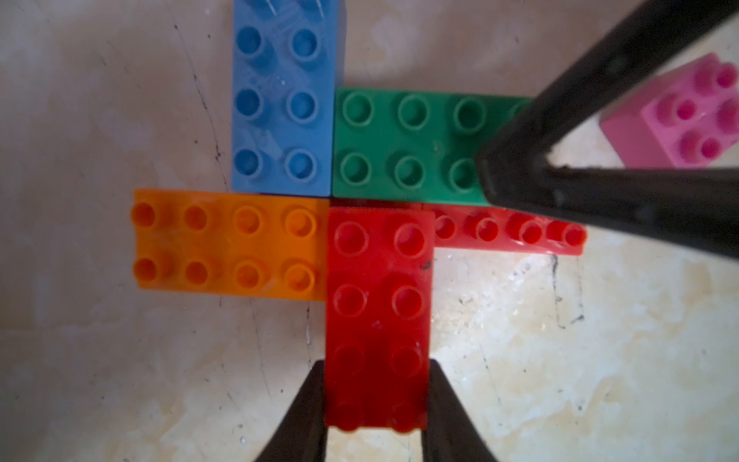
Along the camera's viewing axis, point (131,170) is 119 mm out.
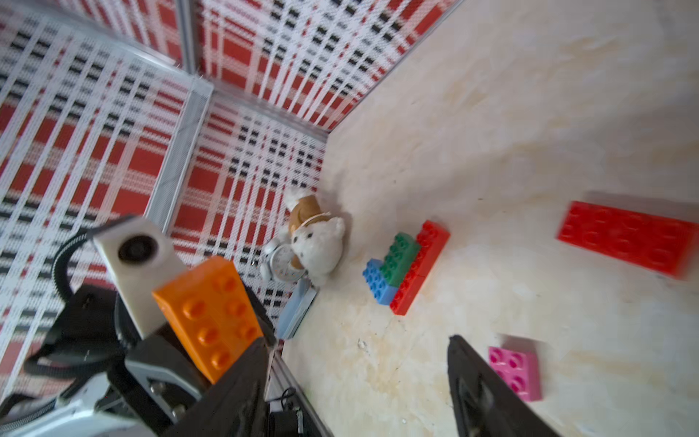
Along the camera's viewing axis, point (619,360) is 167 mm out.
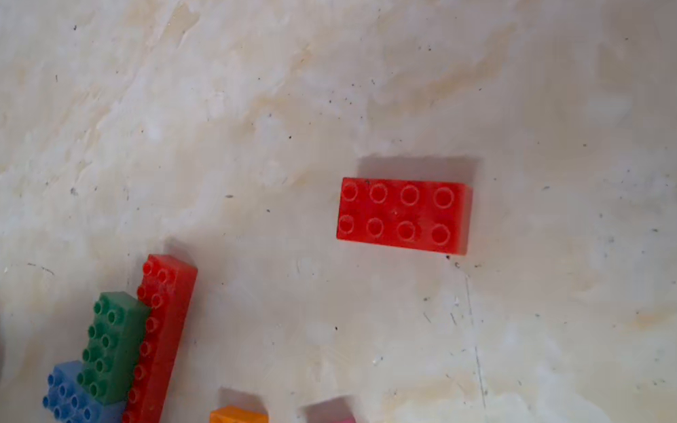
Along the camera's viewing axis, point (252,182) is 301 mm out.
